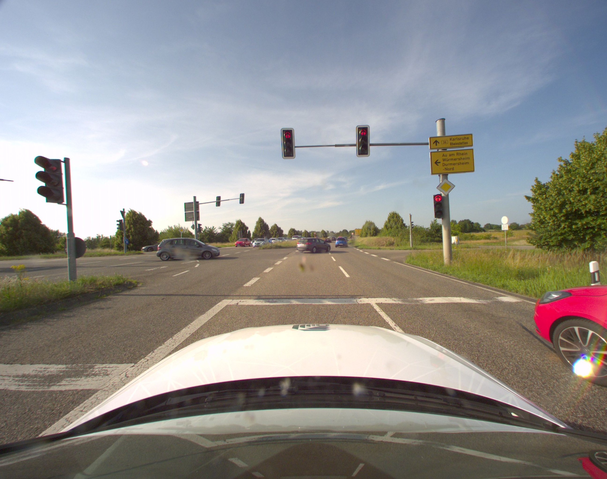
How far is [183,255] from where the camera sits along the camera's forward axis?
16312 mm

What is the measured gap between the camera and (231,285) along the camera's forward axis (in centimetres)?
741

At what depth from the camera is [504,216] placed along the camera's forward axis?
57.2ft

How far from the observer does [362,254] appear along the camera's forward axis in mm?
20221

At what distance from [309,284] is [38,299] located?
252 inches

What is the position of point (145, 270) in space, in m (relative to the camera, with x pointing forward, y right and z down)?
(11.38, -8.12, 1.59)

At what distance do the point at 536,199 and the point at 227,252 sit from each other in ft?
82.1

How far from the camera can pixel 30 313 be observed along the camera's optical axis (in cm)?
460

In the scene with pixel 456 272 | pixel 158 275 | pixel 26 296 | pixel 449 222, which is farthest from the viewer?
pixel 449 222

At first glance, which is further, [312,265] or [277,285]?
[312,265]

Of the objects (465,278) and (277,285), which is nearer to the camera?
(277,285)

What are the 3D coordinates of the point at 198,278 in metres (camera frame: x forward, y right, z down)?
(8.70, -4.20, 1.52)

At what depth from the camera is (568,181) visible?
40.2 feet

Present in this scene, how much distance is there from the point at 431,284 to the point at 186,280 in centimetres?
850

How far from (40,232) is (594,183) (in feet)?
208

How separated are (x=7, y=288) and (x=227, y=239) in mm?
76877

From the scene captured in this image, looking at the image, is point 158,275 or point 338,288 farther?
point 158,275

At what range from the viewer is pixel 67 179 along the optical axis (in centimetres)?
628

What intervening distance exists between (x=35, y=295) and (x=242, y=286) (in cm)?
451

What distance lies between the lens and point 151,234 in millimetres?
42115

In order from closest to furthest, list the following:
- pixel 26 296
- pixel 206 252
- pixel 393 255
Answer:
pixel 26 296 < pixel 206 252 < pixel 393 255

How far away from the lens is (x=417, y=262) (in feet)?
40.8

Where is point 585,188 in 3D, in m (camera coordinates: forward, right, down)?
(12.01, 14.71, -2.60)
